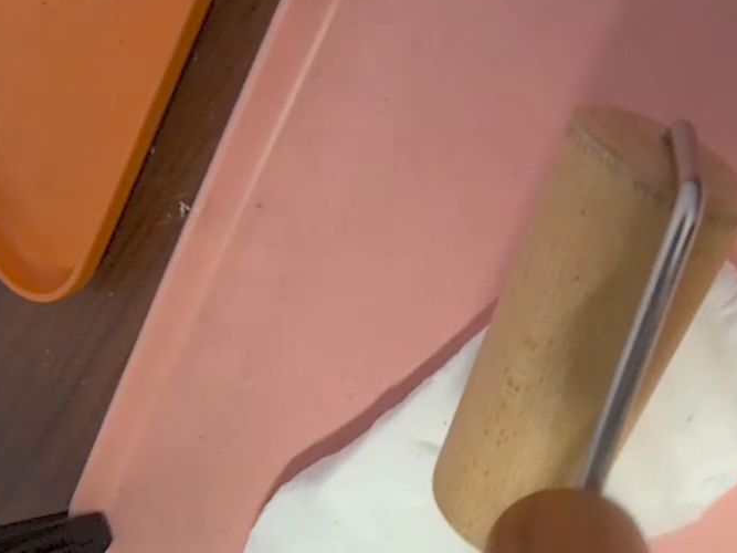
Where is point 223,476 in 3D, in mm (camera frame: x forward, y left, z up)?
(312, 55, -77)

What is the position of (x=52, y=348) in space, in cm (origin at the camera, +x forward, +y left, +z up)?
(37.0, 13.7, -3.3)

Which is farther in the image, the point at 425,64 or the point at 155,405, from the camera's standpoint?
the point at 155,405

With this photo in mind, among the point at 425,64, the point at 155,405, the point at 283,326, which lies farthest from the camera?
the point at 155,405

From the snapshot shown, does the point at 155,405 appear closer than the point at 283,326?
No

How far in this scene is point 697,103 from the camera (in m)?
0.182

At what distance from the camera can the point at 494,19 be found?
0.214m

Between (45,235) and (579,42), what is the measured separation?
24.4 centimetres

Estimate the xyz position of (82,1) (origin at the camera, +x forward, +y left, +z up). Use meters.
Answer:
(0.312, 0.099, 0.091)

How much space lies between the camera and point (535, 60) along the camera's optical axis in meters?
0.208

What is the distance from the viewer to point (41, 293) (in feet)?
1.128

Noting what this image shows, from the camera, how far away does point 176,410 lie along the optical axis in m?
0.323

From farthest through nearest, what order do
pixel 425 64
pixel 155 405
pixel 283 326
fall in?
pixel 155 405 > pixel 283 326 > pixel 425 64

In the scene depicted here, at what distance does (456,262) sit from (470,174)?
25 millimetres

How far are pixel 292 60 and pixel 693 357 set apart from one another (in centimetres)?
15.4

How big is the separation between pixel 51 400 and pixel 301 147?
0.192 meters

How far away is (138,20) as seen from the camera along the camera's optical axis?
29.4 centimetres

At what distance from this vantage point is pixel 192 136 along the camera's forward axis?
11.67 inches

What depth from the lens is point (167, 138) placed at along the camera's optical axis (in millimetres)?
304

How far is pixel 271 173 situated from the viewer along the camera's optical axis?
10.74 inches

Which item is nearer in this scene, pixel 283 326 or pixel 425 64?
pixel 425 64

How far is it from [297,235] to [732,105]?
148 millimetres
